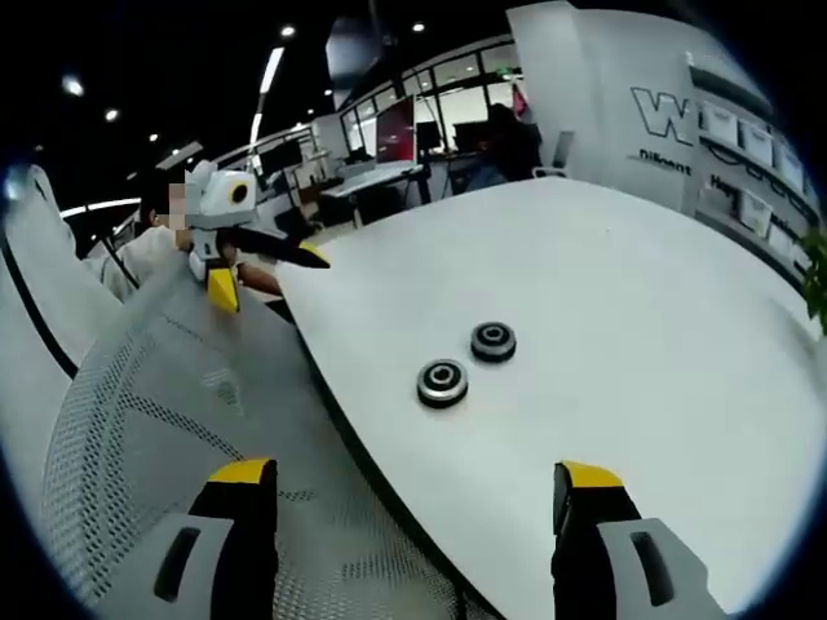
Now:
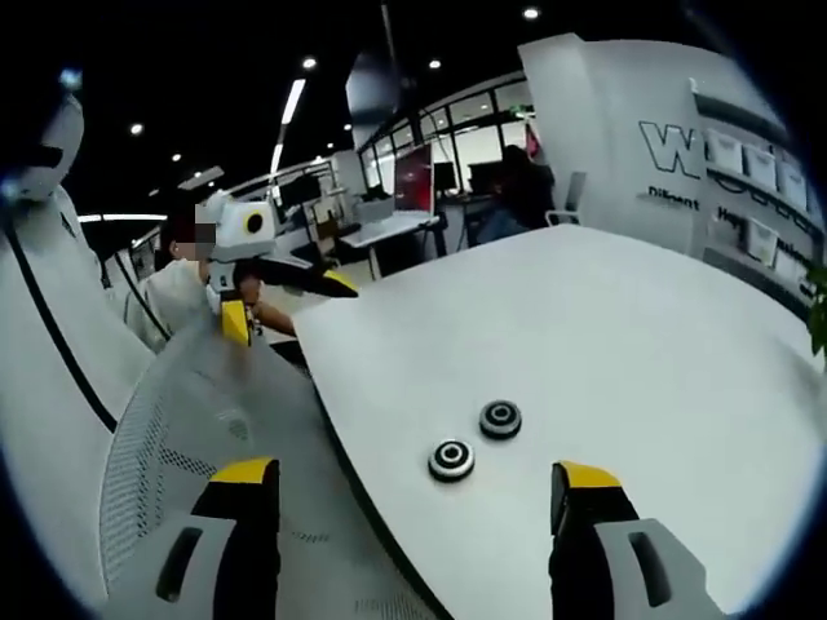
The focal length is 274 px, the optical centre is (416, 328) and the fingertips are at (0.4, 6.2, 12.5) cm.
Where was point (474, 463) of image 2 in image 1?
[467, 385]
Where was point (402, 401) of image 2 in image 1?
[388, 331]
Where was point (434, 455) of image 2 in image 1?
[423, 377]
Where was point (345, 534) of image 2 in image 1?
[334, 485]
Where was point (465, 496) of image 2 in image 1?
[459, 421]
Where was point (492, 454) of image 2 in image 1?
[486, 376]
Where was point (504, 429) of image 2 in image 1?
[497, 350]
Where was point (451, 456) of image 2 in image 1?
[442, 378]
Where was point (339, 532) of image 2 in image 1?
[328, 485]
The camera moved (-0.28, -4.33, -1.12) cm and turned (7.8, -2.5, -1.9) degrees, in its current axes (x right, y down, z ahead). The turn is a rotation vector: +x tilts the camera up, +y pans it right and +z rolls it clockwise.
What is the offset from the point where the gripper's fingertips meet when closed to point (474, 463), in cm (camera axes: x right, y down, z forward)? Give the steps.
Same point in image 1: (467, 385)
Lens distortion: too large to triangulate
Depth ~ 22.7 cm
Right of the camera ~ 5.4 cm
Down from the camera ~ 12.4 cm
Offset = (right, down, depth) - fingertips = (5.4, 12.4, 22.7) - (0.4, 6.2, 12.5) = (5.0, 6.2, 10.2) cm
Would closing now pinch that exact spot? no
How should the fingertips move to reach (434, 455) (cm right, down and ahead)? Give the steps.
Same point in image 1: (423, 377)
Lens distortion: too large to triangulate
Depth ~ 23.1 cm
Right of the camera ~ 1.7 cm
Down from the camera ~ 11.5 cm
Offset = (right, down, depth) - fingertips = (1.7, 11.5, 23.1) - (0.4, 6.2, 12.5) = (1.3, 5.3, 10.6) cm
Would closing now pinch that exact spot? no
